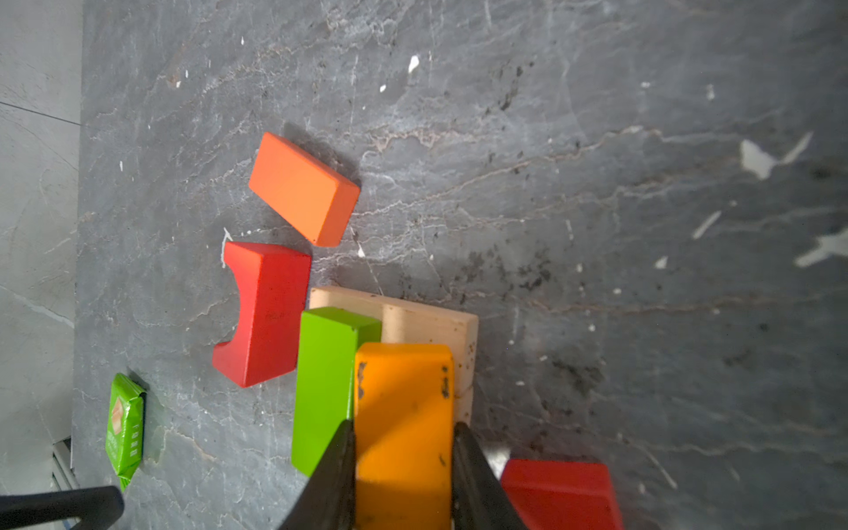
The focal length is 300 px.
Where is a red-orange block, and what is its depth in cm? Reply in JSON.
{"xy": [301, 188], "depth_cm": 13.6}
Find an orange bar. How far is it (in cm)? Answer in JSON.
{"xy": [404, 374], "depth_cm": 8.5}
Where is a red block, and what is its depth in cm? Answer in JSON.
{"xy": [561, 495], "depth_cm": 8.3}
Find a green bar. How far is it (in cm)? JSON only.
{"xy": [337, 330], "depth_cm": 10.7}
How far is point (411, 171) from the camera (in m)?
0.124
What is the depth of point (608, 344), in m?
0.090
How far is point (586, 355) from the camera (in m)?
0.093
